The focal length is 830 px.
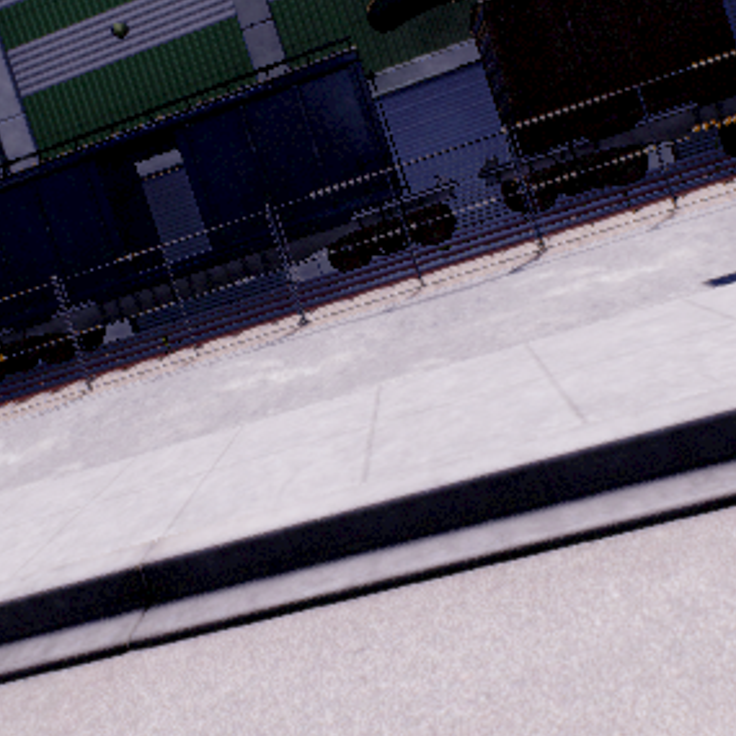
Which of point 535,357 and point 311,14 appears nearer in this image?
point 535,357

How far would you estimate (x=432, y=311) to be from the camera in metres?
12.7

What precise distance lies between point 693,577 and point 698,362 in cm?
199

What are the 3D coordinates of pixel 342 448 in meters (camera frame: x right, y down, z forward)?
(-0.20, 0.50, 5.65)

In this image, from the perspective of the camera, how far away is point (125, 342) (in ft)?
71.2

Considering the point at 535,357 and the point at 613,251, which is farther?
the point at 613,251

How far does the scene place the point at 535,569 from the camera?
387 centimetres

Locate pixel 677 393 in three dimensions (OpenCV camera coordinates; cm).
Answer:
(163, 10, 471)

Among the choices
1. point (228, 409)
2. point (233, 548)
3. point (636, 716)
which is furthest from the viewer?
point (228, 409)

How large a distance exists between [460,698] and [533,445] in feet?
5.48

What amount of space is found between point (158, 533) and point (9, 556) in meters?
1.27

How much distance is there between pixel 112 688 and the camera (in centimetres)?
392

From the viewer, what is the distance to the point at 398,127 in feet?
75.6

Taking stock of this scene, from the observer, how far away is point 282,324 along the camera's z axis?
14849mm

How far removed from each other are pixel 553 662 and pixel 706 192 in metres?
12.5

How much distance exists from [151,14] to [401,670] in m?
23.1

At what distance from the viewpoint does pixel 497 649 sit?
132 inches

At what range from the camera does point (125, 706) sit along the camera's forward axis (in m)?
3.73

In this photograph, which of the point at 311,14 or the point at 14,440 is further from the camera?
the point at 311,14

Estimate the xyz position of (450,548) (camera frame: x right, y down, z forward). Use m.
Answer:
(0.36, 0.83, 4.15)

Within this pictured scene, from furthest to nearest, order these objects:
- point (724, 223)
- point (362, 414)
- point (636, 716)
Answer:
point (724, 223)
point (362, 414)
point (636, 716)

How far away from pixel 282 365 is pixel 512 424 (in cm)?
741

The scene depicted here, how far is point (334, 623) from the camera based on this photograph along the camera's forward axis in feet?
12.9
